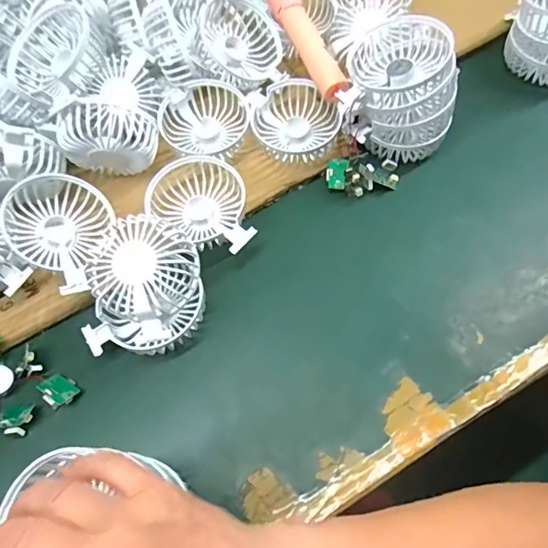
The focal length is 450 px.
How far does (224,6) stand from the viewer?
470 mm

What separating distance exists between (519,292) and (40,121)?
1.462ft

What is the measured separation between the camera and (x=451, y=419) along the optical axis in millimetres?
347

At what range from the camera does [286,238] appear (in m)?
0.440

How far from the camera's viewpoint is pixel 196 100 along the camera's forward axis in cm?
48.1

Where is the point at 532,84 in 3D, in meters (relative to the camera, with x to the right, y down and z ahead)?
(0.286, -0.209, 0.503)

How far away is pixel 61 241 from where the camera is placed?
16.24 inches

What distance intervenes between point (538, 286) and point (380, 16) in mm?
313

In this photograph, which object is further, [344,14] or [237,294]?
[344,14]

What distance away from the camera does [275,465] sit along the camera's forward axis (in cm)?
34.4

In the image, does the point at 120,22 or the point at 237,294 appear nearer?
the point at 237,294

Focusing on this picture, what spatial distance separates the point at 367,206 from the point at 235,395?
0.717 feet

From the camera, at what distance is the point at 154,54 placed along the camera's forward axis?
0.458 meters

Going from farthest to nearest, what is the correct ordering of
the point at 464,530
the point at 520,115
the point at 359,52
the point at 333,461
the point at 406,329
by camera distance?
the point at 520,115, the point at 359,52, the point at 406,329, the point at 333,461, the point at 464,530

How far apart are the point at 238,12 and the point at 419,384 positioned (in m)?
0.418

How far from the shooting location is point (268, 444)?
0.354m

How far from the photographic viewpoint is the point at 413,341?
37.7 centimetres

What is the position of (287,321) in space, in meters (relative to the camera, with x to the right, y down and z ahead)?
(0.012, 0.041, 0.399)

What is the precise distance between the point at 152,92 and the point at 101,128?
0.097 metres

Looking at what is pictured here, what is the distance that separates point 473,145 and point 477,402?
0.861ft

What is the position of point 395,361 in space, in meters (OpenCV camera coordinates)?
(0.099, 0.072, 0.370)

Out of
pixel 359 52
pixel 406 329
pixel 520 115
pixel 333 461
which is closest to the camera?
pixel 333 461
